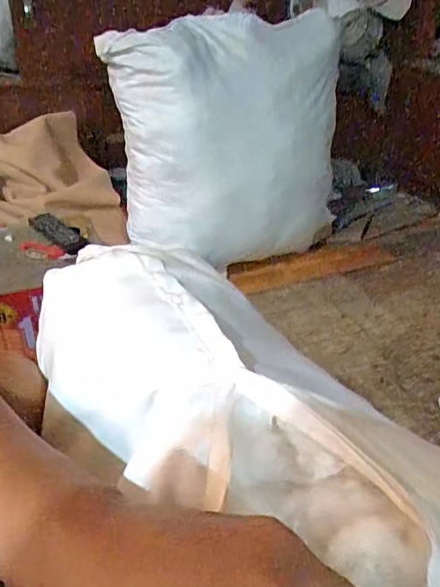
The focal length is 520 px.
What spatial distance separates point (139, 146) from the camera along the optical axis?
3.758 feet

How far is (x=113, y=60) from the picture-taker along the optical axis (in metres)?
1.096

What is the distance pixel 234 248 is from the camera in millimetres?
1359

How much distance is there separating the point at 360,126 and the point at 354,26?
24.8cm

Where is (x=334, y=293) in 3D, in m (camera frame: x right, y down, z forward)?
(0.266, 0.001, 1.215)

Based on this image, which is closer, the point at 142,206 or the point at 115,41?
the point at 115,41

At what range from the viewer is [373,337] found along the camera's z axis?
3.690 feet

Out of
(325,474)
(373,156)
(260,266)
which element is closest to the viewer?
(325,474)

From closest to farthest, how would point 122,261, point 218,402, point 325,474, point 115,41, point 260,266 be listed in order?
1. point 325,474
2. point 218,402
3. point 122,261
4. point 115,41
5. point 260,266

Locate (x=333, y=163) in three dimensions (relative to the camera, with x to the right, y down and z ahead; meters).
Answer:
(0.312, -0.355, 1.448)

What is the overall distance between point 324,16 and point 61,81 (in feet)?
2.033

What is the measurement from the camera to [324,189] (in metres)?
1.428

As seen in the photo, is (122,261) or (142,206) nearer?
(122,261)

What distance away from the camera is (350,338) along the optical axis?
1126 millimetres

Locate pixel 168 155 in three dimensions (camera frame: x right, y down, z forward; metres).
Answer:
(-0.106, -0.284, 1.083)

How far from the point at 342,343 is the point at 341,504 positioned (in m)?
0.897

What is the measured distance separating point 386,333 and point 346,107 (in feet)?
2.078

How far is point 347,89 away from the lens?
4.479 ft

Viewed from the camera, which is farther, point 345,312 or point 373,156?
point 373,156

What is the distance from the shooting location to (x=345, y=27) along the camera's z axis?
122.7cm

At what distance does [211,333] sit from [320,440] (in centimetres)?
10.6

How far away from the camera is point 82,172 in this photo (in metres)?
1.226

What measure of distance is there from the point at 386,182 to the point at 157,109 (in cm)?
71.0
